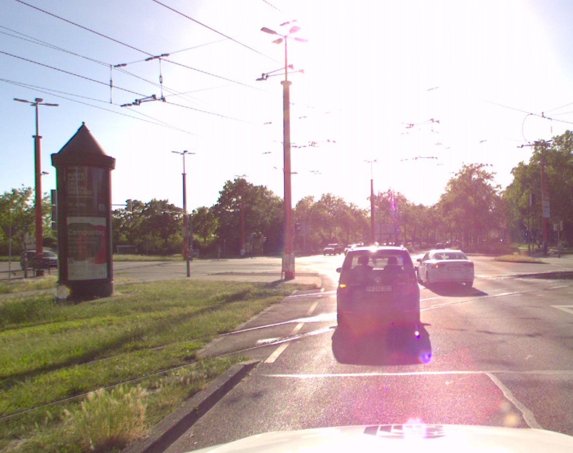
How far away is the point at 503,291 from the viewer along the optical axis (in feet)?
51.9

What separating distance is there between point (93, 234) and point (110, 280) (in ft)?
4.92

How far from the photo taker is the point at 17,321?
39.3 feet

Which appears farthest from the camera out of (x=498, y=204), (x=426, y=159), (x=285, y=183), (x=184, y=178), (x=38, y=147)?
(x=498, y=204)

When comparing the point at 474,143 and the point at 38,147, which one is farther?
the point at 38,147

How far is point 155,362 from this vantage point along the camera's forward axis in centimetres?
724

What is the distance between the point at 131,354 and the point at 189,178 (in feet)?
177

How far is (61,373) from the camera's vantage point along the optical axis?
6.78 m

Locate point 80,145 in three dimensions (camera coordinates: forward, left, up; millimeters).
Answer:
(16699, 5960, 2422)

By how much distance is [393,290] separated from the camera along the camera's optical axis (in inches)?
352

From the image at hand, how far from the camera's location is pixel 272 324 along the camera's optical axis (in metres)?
10.6

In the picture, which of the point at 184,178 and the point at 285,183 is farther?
the point at 184,178

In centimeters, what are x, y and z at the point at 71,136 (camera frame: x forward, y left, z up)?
(1689, 626, 268)

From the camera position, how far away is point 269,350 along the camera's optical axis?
7.64m

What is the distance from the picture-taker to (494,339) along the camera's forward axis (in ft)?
24.3

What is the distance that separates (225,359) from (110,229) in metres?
11.6

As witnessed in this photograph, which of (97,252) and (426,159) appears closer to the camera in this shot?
(97,252)

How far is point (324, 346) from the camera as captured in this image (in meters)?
7.72

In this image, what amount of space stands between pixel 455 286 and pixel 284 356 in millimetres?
12862

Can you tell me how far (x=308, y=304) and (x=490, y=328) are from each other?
6384mm

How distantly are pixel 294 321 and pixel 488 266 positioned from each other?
22103mm

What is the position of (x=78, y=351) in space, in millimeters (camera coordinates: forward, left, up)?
(8456, 3080, -1945)

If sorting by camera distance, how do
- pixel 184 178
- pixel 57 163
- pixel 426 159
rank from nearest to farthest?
pixel 57 163, pixel 426 159, pixel 184 178
